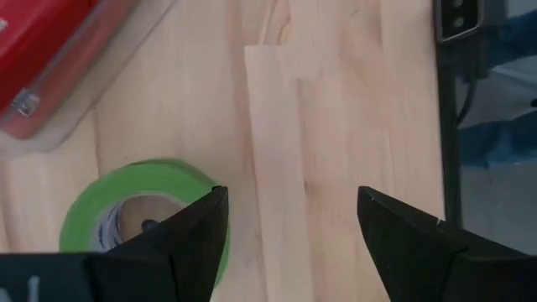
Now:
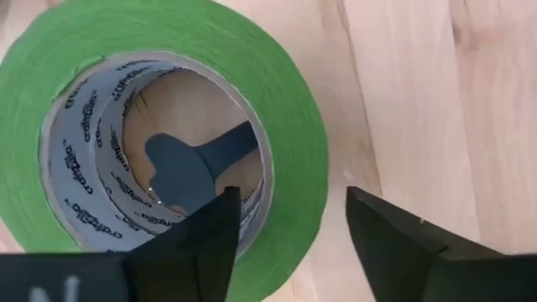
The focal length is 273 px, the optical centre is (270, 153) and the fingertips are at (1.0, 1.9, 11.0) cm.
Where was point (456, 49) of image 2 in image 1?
[305, 193]
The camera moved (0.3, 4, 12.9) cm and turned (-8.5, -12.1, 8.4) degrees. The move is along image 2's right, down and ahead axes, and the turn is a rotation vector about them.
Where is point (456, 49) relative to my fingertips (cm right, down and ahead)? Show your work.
Match in image 1: (305, 193)
Lens distortion: small
Without the rotation = (305, 193) rotated by (8.5, 12.1, -8.4) degrees = (368, 143)
Shift in y = 143 - 49 = 94 px
Pixels from centre = 143 - 153 = -10 px
Depth = (focal length * move down - pixels from centre * move ahead) / shift = (273 * 4 - (-10) * 12.9) / 94 = (1092 - (-129)) / 94 = 1221 / 94 = 13.0 cm
Right of the camera ≈ 9.0 cm
Down from the camera ≈ -5.1 cm
Offset = (right, down, depth) - fingertips = (9.0, -5.1, 13.0) - (1.0, 1.9, 11.0) = (8.0, -7.0, 2.0) cm
Would closing now pinch that exact spot? no
